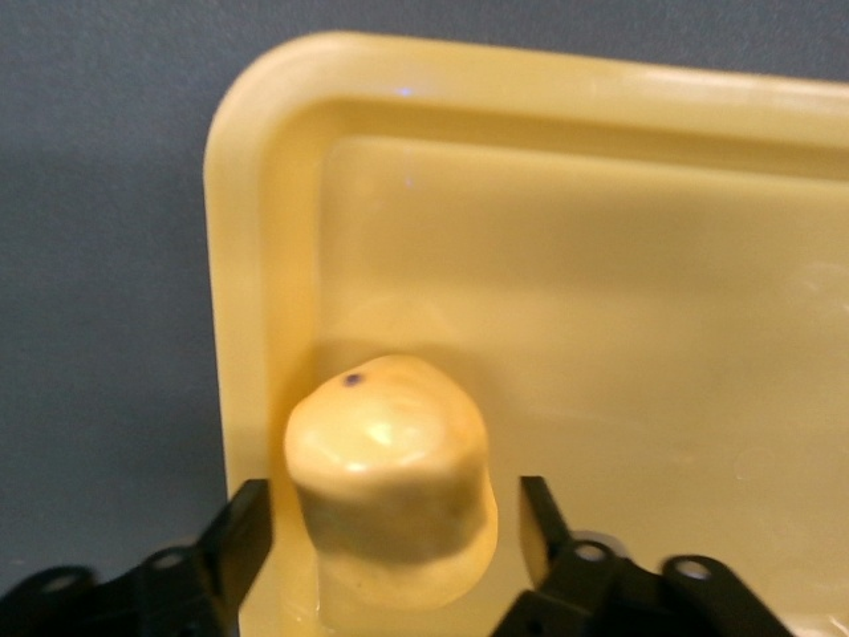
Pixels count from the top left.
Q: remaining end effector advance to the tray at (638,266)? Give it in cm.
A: 1.5 cm
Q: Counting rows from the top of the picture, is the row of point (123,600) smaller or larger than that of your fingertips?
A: larger
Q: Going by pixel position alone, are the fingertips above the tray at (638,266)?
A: no
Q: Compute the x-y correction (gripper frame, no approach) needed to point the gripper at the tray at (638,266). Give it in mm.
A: right: 81 mm, up: 81 mm
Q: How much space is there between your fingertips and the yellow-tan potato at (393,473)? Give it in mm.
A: 29 mm
